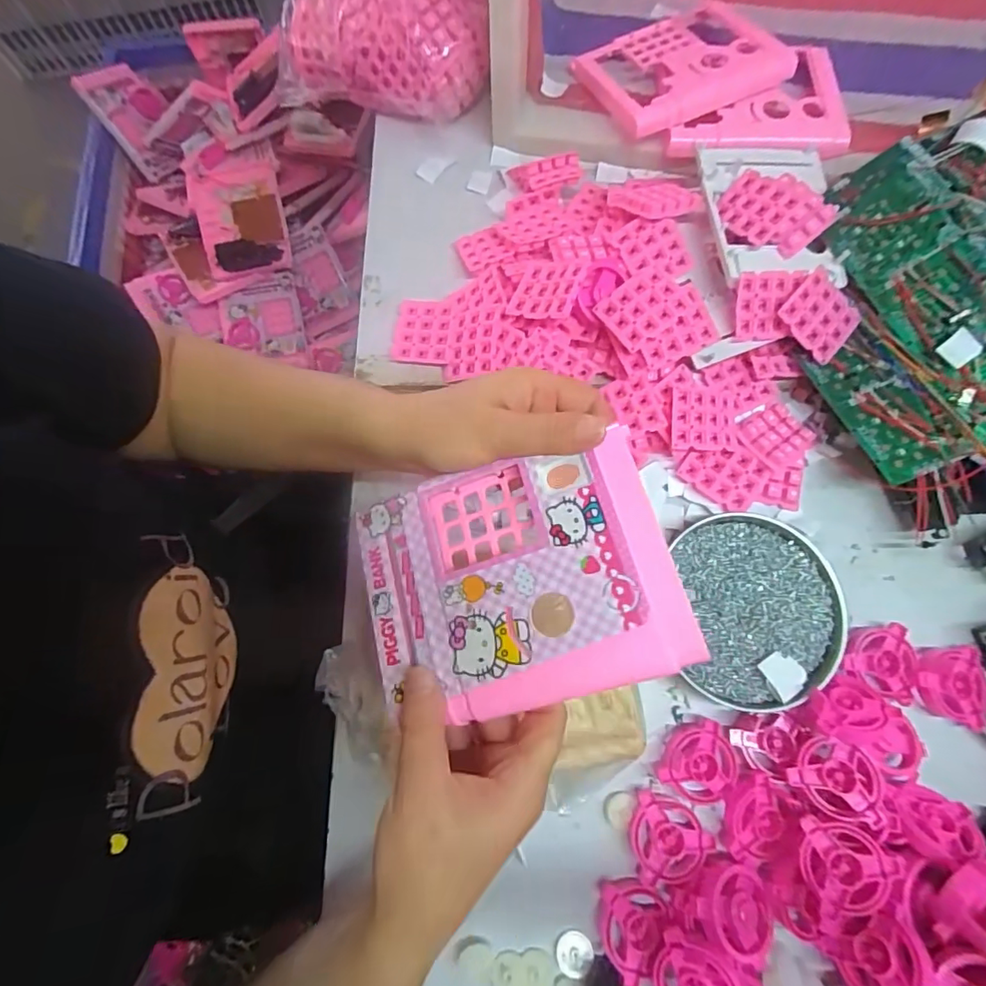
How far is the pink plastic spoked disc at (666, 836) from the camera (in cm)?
33.5
